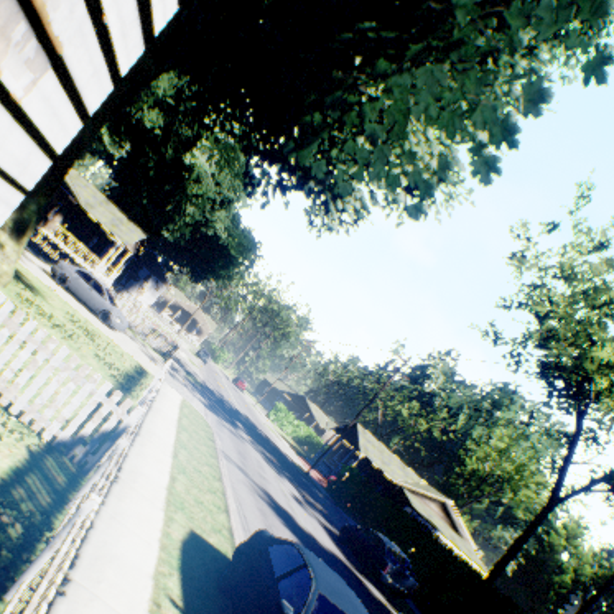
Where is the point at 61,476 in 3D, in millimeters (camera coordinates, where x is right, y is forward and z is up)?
(-3839, 7465, -2633)

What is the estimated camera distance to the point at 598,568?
2996 inches

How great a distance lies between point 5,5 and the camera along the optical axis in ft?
5.24

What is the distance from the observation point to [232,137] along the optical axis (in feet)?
81.2

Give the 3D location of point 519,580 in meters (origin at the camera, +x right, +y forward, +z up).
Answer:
(31.50, 78.76, -41.33)

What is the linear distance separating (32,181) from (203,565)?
7778 mm

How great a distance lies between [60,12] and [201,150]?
50.9 metres

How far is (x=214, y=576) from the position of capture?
8310 millimetres

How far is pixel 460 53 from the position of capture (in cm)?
1018

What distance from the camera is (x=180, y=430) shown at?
56.6 ft

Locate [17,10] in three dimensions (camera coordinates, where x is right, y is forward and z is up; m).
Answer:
(-0.89, 1.66, 0.89)

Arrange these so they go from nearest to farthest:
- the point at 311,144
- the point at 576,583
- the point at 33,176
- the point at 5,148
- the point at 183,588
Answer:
the point at 5,148, the point at 33,176, the point at 183,588, the point at 311,144, the point at 576,583

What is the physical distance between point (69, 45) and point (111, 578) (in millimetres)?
5910

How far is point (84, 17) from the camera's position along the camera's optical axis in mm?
2020

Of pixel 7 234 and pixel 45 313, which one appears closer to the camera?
pixel 7 234

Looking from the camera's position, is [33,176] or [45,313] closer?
[33,176]

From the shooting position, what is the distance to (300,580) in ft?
22.6

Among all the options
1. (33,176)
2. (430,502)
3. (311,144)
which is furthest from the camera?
(430,502)

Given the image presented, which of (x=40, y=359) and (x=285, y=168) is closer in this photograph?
(x=40, y=359)

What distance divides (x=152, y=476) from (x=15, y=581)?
631 cm

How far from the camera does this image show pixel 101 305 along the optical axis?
27.1 meters

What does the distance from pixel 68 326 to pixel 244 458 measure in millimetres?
9935

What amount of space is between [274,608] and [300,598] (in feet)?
1.22
